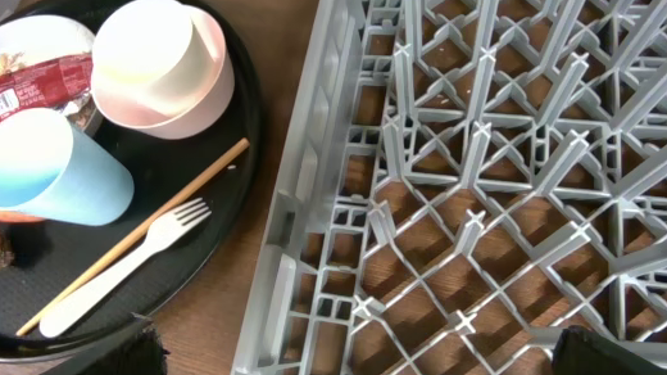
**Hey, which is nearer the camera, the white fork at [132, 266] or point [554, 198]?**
That's point [554, 198].

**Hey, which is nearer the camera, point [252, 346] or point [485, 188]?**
That's point [252, 346].

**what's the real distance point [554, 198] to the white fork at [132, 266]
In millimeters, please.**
330 mm or so.

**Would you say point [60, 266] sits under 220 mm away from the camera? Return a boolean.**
false

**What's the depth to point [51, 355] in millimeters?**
323 mm or so.

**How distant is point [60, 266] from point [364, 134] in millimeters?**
280 mm

